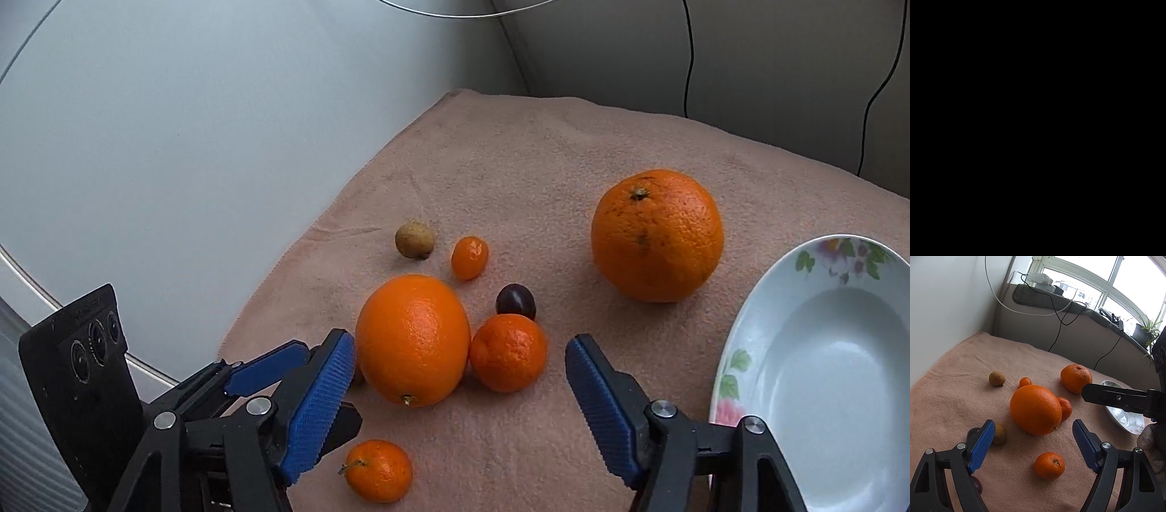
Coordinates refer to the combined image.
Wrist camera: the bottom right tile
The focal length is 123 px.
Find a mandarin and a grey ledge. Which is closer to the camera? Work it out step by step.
Mandarin: pixel (1065, 408), depth ≈ 18.8 cm
Grey ledge: pixel (1056, 302), depth ≈ 37.9 cm
Comparison: 18.8 < 37.9
Closer to the camera: mandarin
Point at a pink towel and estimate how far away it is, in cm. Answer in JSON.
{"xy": [947, 395], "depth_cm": 16.3}
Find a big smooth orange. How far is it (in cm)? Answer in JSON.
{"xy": [1035, 409], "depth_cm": 13.9}
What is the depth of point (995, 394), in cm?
20.1
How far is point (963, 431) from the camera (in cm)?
13.7
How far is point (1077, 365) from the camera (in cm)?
26.1
